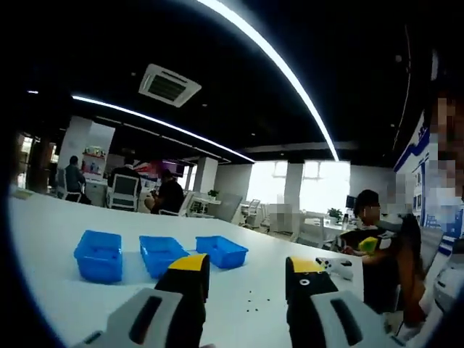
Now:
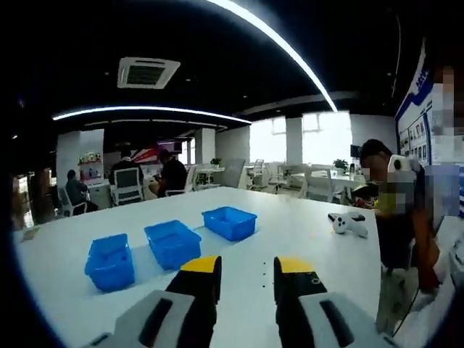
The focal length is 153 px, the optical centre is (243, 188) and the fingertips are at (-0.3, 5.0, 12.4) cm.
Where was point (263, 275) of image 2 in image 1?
[248, 301]
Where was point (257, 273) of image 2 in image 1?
[244, 300]
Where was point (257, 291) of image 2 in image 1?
[246, 315]
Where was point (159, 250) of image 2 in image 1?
[151, 261]
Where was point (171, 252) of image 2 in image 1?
[162, 266]
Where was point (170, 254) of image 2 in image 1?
[160, 267]
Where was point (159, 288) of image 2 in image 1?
[149, 286]
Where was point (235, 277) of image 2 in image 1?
[222, 299]
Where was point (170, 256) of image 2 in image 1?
[160, 269]
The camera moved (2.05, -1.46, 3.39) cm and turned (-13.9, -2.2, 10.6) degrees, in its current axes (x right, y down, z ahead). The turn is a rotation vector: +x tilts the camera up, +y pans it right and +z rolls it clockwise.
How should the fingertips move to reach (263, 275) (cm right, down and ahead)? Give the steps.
Same point in image 1: (248, 301)
Lens distortion: too large to triangulate
Depth ≈ 28.7 cm
Right of the camera ≈ 4.2 cm
Down from the camera ≈ 18.3 cm
From the fingertips = (right, down, depth) − fingertips = (4.2, 18.3, 28.7) − (-0.3, 5.0, 12.4) = (4.5, 13.3, 16.3) cm
Is that point where the fingertips would close? no
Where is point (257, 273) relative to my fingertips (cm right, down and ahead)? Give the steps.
Same point in image 1: (244, 300)
Lens distortion: too large to triangulate
Depth ≈ 29.2 cm
Right of the camera ≈ 3.0 cm
Down from the camera ≈ 18.1 cm
From the fingertips = (right, down, depth) − fingertips = (3.0, 18.1, 29.2) − (-0.3, 5.0, 12.4) = (3.3, 13.1, 16.8) cm
Is that point where the fingertips would close? no
